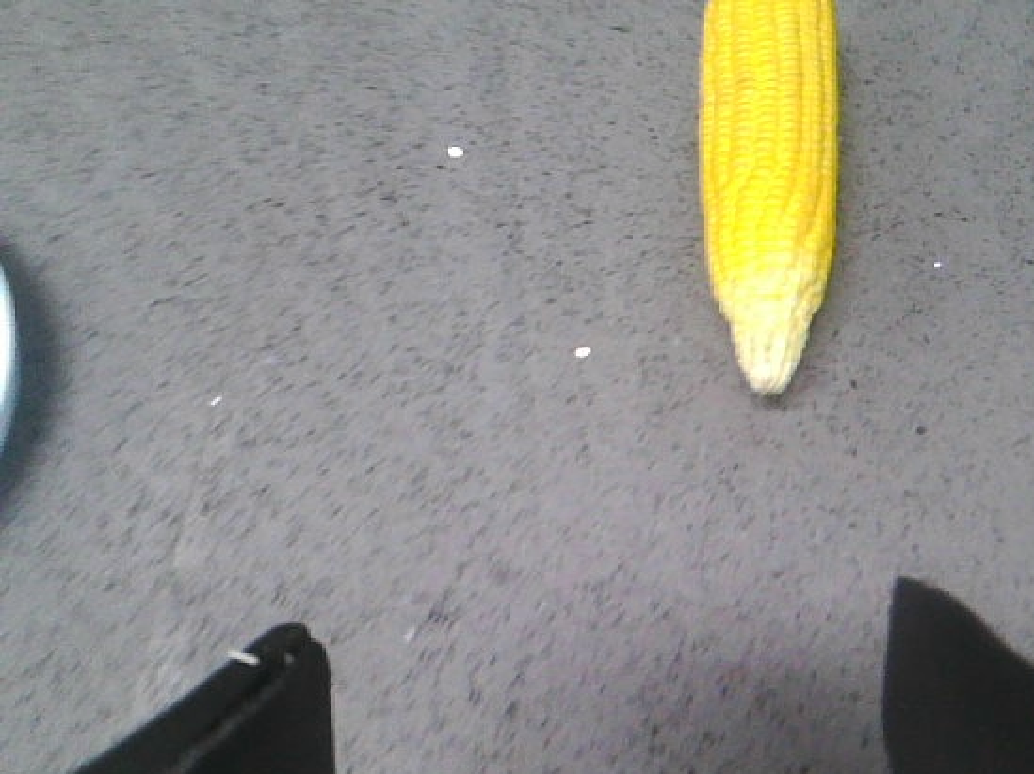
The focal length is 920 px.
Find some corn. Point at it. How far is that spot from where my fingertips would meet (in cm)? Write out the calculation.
Where the fingertips would meet: pixel (620, 684), depth ≈ 11.7 cm
Corn: pixel (769, 179), depth ≈ 30.5 cm
Ahead = object depth - fingertip depth = 30.5 - 11.7 = 18.8 cm
Right of the fingertips ≈ 5.4 cm
Down from the fingertips ≈ -11.4 cm
Distance = sqrt(ahead^2 + right^2 + down^2) = sqrt(18.8^2 + 5.4^2 + (-11.4)^2) = 22.6 cm
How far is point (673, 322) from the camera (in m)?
0.332
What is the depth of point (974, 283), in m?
0.343
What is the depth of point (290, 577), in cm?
28.5
